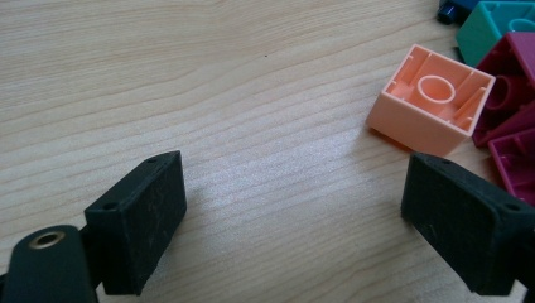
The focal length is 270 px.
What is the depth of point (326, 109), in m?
0.123
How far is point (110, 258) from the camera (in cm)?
6.1
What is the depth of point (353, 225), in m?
0.099
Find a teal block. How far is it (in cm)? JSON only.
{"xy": [496, 18], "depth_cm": 12.4}
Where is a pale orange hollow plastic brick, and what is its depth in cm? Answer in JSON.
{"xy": [428, 106], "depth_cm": 9.8}
